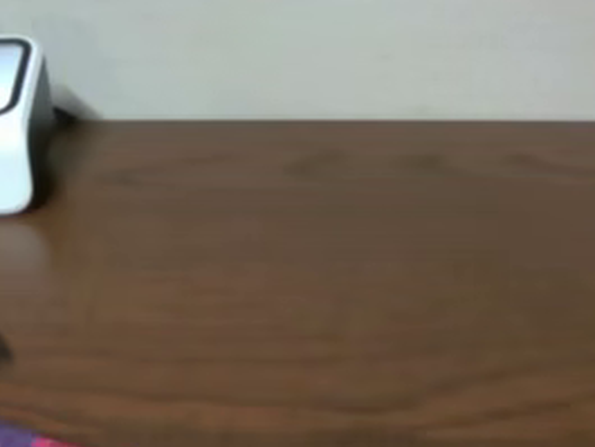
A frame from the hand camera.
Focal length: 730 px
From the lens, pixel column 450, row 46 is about 57.7 centimetres away.
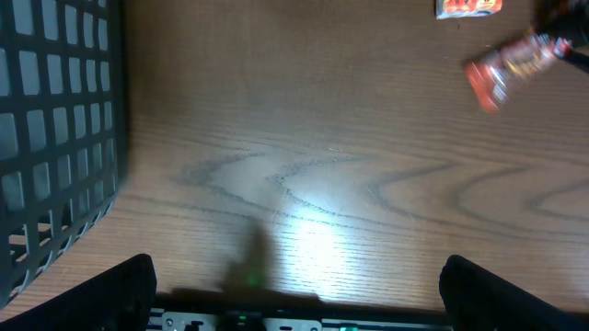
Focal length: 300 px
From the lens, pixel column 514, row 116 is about 32.8 centimetres away.
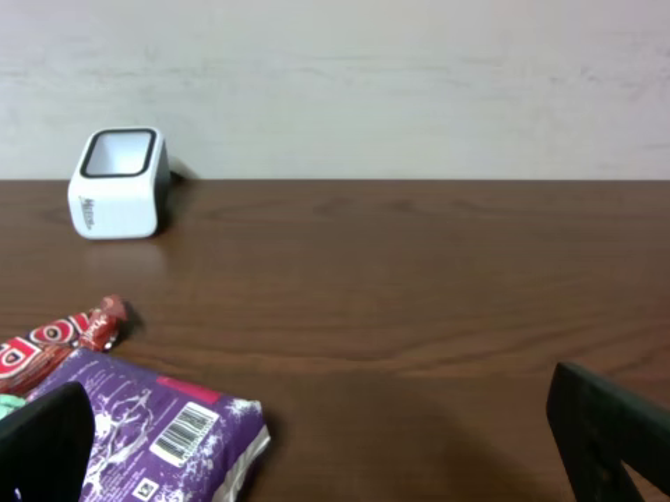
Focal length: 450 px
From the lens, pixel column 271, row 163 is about 59.5 centimetres away.
